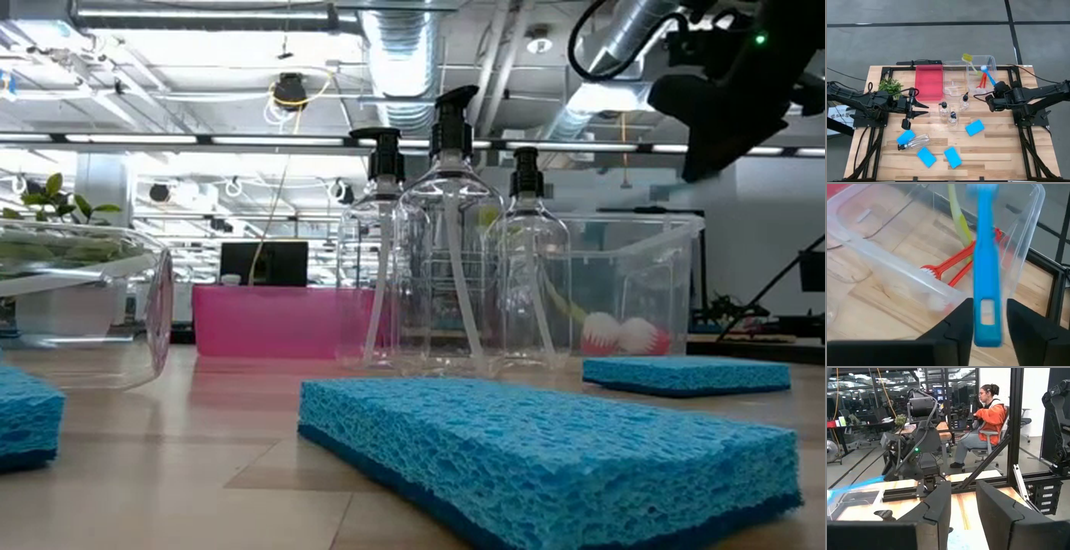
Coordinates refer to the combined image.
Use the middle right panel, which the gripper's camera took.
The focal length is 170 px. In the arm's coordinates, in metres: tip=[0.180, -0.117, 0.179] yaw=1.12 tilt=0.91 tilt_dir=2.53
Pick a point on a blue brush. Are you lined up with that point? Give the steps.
Blue brush: pixel (985, 259)
Going straight down, the gripper lands at: (990, 304)
Gap right in the picture: about -0.005 m
Gap up in the picture: about 0.026 m
Picture right, in the arm's axes = (cos(yaw), sin(yaw)) = (cos(1.12), sin(1.12)) = (0.436, 0.900)
Picture up, in the arm's axes = (-sin(yaw), cos(yaw)) = (-0.900, 0.436)
Move = gap right * picture right + gap up * picture up = -0.005 * (0.436, 0.900) + 0.026 * (-0.900, 0.436) = (-0.026, 0.007) m
New position = tip + move = (0.180, -0.117) + (-0.026, 0.007) = (0.154, -0.110) m
Distance to move = sqrt((-0.026)^2 + 0.007^2) = 0.027 m
Lined up (within 0.02 m)? 0.027 >= 0.02, so no
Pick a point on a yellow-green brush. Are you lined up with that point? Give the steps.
Yellow-green brush: pixel (958, 220)
Going straight down, the gripper lands at: (990, 304)
Gap right in the picture: about -0.017 m
Gap up in the picture: about 0.185 m
Picture right, in the arm's axes = (cos(yaw), sin(yaw)) = (cos(1.12), sin(1.12)) = (0.436, 0.900)
Picture up, in the arm's axes = (-sin(yaw), cos(yaw)) = (-0.900, 0.436)
Move = gap right * picture right + gap up * picture up = -0.017 * (0.436, 0.900) + 0.185 * (-0.900, 0.436) = (-0.174, 0.065) m
New position = tip + move = (0.180, -0.117) + (-0.174, 0.065) = (0.006, -0.052) m
Distance to move = sqrt((-0.174)^2 + 0.065^2) = 0.186 m
Lined up (within 0.02 m)? 0.186 >= 0.02, so no
